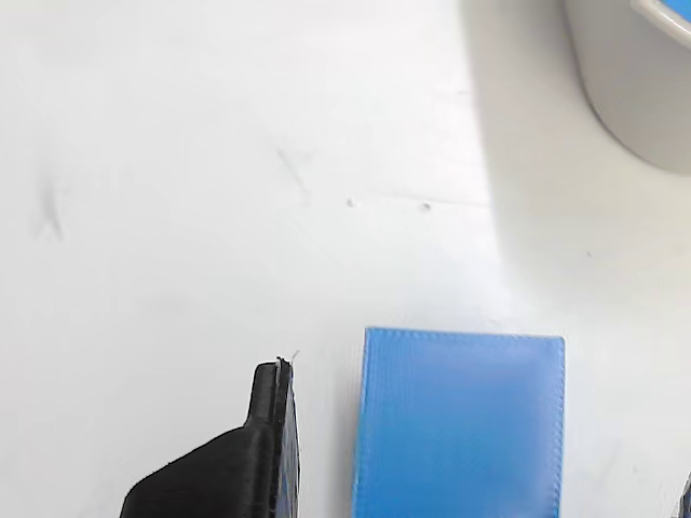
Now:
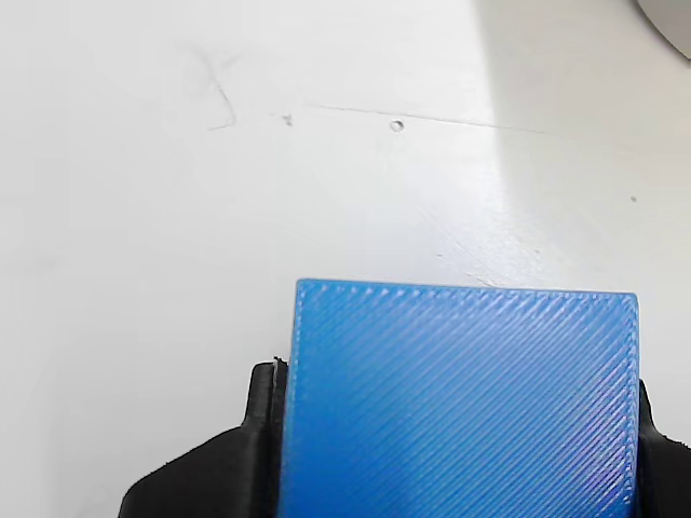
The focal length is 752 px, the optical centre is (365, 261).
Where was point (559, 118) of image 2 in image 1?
[536, 199]
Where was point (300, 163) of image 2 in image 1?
[359, 233]
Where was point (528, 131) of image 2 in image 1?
[514, 209]
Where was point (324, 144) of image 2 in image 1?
[375, 219]
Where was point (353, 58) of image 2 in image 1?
[393, 157]
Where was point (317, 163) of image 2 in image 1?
[371, 233]
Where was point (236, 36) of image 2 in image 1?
[309, 138]
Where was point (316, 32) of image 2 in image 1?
[367, 137]
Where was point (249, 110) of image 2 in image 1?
[322, 194]
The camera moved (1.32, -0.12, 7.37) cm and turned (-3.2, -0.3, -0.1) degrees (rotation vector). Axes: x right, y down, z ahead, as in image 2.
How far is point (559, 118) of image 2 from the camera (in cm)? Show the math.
Same point in image 1: (536, 199)
Lens distortion: too large to triangulate
Depth by eye: about 15.8 cm
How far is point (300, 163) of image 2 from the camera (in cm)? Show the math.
Same point in image 1: (359, 233)
Lens distortion: small
Without the rotation = (359, 233) rotated by (3.2, 0.3, 0.1) degrees = (363, 191)
Disparity in x = 363 - 300 = 63 px
Pixels from centre = 363 - 365 = -2 px
Depth = (focal length * move right - pixels from centre * move ahead) / disparity = (752 * 1.32 - (-2) * 7.37) / 63 = (992.64 - (-14.74)) / 63 = 1007.38 / 63 = 16.0 cm
